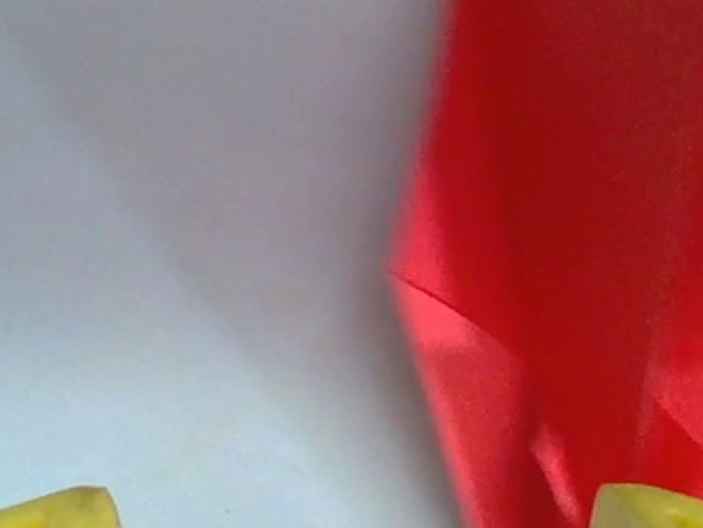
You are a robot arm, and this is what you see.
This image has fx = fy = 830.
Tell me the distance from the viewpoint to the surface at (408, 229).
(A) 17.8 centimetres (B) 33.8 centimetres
(A)
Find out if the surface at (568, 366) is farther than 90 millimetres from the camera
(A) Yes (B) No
(A)
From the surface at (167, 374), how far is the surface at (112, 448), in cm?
2.1 centimetres
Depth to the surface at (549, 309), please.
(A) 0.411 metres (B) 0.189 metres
(B)
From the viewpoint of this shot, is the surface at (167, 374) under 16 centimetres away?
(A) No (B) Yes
(A)
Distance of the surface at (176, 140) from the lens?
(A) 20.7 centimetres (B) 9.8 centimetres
(A)
